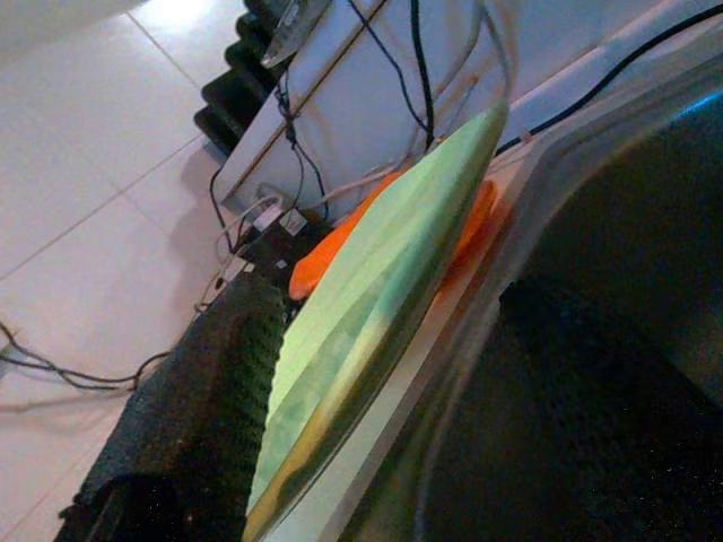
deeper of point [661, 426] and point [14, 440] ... point [14, 440]
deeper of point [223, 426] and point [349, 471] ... point [349, 471]
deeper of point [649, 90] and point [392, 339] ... point [649, 90]
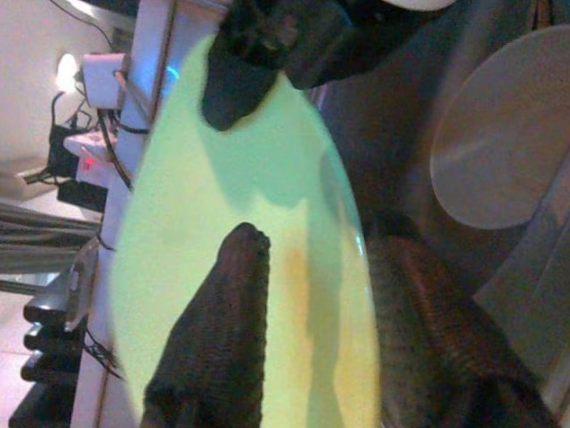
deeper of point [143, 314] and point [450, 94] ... point [450, 94]
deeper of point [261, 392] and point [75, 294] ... point [75, 294]
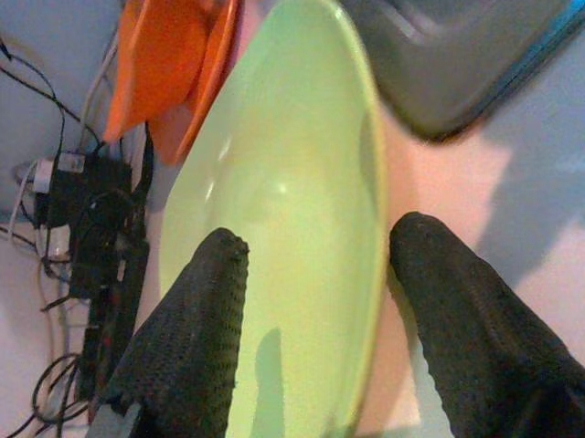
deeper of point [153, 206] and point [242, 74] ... point [153, 206]
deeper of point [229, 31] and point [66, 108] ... point [66, 108]
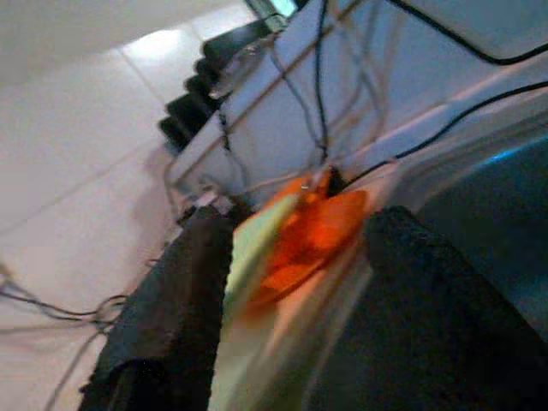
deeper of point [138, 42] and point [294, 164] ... point [138, 42]
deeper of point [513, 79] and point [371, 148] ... point [371, 148]
